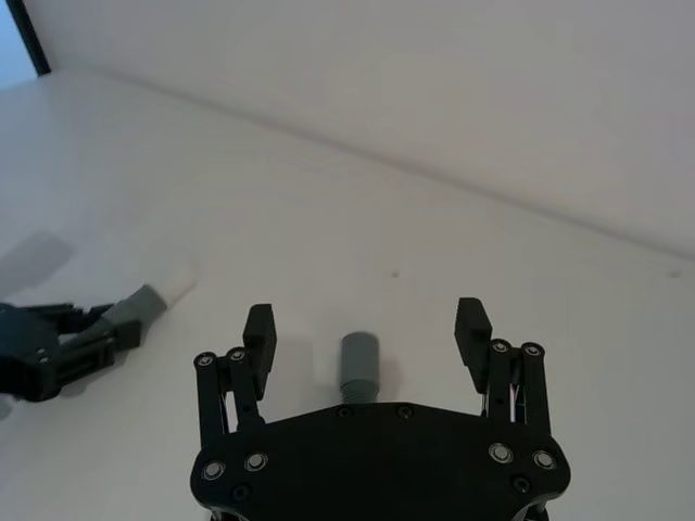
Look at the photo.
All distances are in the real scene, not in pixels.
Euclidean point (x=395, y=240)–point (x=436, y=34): 22.5 centimetres
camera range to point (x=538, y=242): 46.2 centimetres
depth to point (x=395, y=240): 44.1 centimetres
